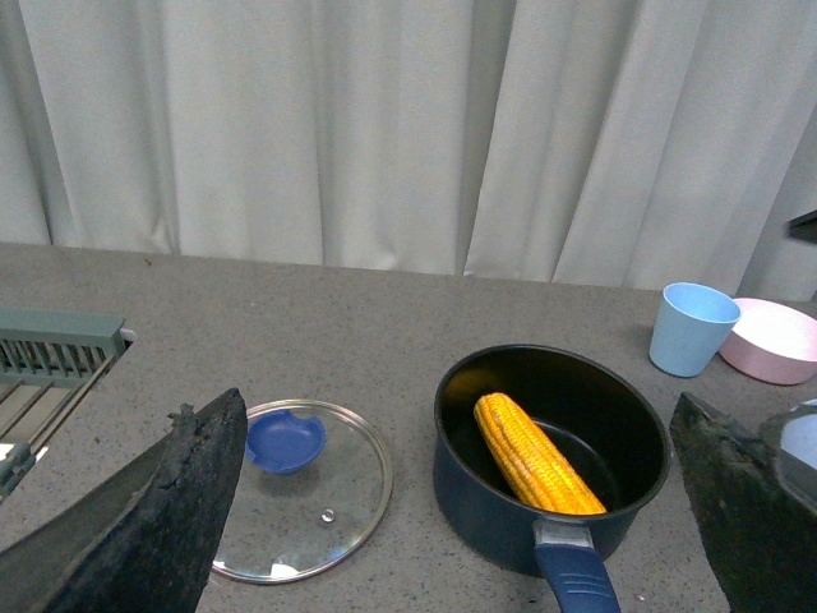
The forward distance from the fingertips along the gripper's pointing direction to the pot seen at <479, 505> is 0.148 m.
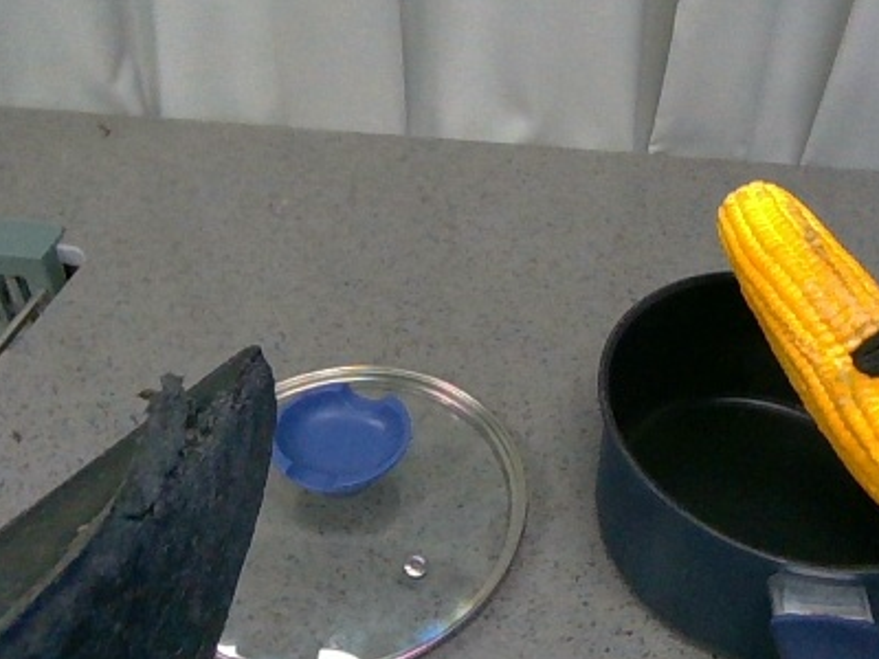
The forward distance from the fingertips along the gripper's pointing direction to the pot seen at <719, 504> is 0.216 m.
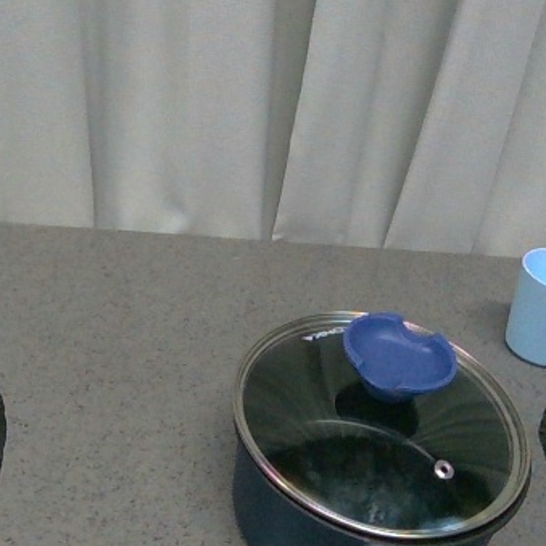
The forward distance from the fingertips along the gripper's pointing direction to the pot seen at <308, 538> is 0.141 m.
